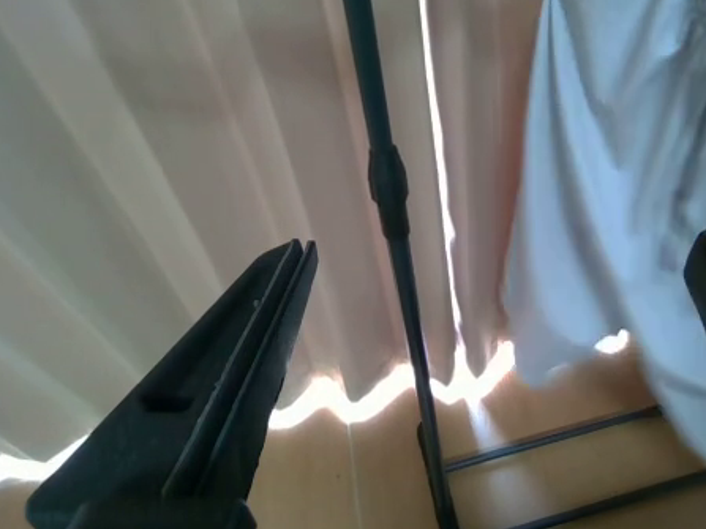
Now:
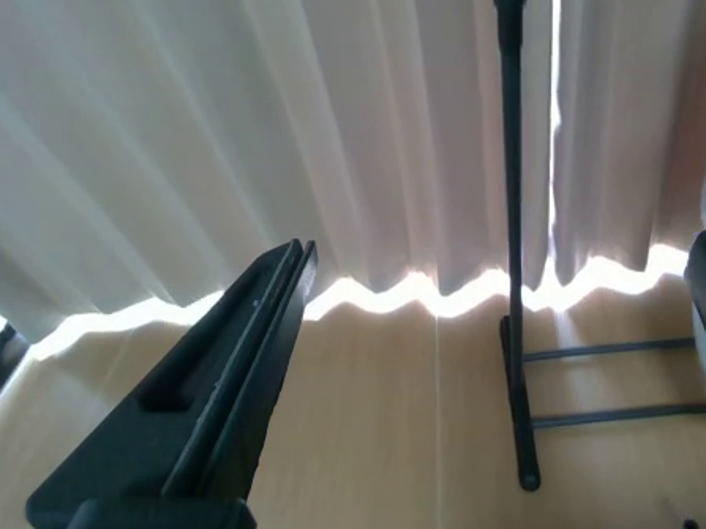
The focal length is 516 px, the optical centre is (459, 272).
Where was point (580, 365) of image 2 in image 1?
[503, 465]
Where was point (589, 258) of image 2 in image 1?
[499, 344]
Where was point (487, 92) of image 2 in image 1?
[374, 207]
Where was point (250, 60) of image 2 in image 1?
[92, 204]
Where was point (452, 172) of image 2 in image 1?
[346, 287]
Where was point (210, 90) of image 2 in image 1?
[45, 241]
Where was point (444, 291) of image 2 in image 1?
[353, 396]
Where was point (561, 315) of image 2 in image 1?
[476, 405]
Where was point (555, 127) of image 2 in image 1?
[449, 239]
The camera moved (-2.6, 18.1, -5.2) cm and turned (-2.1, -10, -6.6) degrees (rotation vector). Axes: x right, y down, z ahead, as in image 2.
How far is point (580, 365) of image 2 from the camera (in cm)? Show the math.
Same point in image 1: (503, 465)
Lens distortion: small
Corrected for the turn = (503, 465) rotated by (2.1, 10, 6.6) degrees = (573, 458)
Shift in y = 458 - 365 = 93 px
Pixels from centre = 458 - 272 = 186 px
Depth = (focal length * move down - pixels from centre * move ahead) / shift = (516 * 18.1 - 186 * (-5.2)) / 93 = (9339.6 - (-967.2)) / 93 = 10306.8 / 93 = 110.8 cm
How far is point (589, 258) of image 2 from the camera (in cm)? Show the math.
Same point in image 1: (499, 344)
Lens distortion: small
Corrected for the turn = (499, 344) rotated by (2.1, 10, 6.6) degrees = (583, 336)
Shift in y = 336 - 258 = 78 px
Pixels from centre = 336 - 272 = 64 px
Depth = (focal length * move down - pixels from centre * move ahead) / shift = (516 * 18.1 - 64 * (-5.2)) / 78 = (9339.6 - (-332.8)) / 78 = 9672.4 / 78 = 124.0 cm
